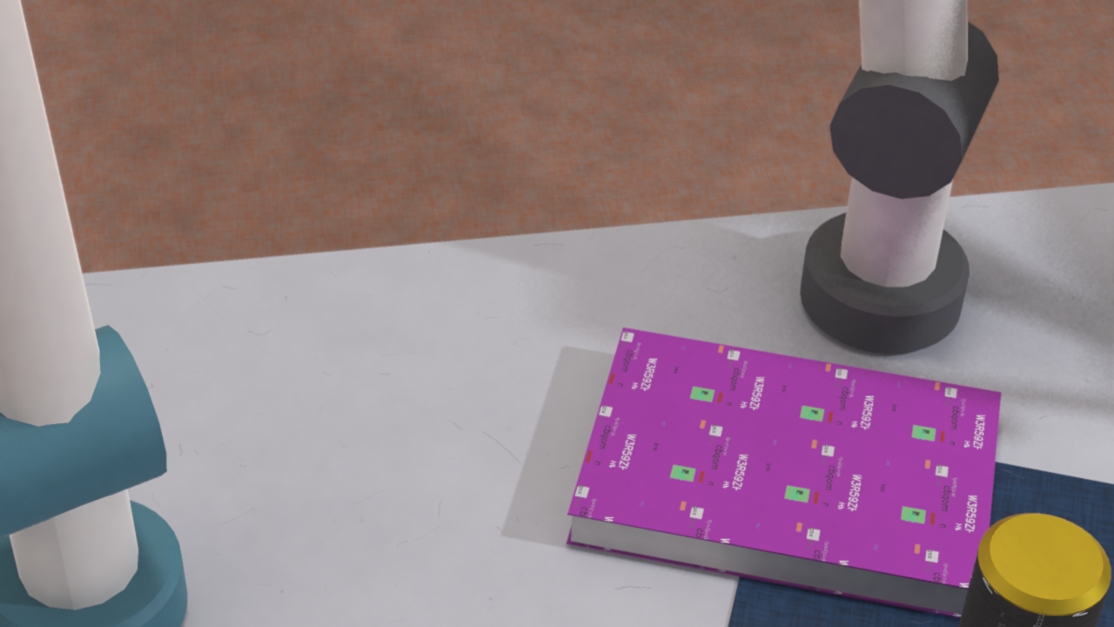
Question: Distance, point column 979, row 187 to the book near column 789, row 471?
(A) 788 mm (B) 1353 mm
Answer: B

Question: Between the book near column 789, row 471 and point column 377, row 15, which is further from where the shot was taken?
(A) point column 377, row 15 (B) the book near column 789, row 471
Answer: A

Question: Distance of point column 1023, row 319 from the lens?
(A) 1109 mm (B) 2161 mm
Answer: A

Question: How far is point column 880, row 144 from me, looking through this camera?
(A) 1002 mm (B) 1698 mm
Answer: A

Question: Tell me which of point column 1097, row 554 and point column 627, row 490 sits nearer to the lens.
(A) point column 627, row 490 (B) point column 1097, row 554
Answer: B

